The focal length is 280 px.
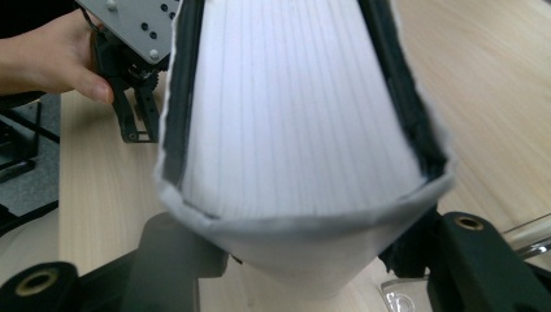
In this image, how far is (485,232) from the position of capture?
0.222 feet

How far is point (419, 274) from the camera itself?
0.081 m

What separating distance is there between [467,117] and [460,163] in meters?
0.053

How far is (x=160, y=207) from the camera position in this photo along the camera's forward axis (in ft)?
0.863

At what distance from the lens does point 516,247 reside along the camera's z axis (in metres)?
0.217

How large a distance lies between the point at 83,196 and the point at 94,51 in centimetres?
14.3

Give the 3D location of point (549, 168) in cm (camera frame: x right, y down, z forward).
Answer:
(23.8, 1.1, 24.4)

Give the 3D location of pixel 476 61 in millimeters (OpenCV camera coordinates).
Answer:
(220, -103, 307)

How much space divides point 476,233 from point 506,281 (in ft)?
0.050

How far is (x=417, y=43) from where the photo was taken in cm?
32.8

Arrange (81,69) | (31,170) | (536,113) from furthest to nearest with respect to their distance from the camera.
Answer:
(31,170) → (536,113) → (81,69)

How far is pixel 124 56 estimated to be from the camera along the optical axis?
0.222 m

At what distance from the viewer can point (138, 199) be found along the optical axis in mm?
270

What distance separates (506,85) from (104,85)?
0.377 meters

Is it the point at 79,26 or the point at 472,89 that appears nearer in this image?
the point at 79,26

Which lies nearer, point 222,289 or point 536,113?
point 222,289

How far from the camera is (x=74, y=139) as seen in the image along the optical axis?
315 mm

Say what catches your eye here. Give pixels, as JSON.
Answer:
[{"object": "book", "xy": [293, 117]}]
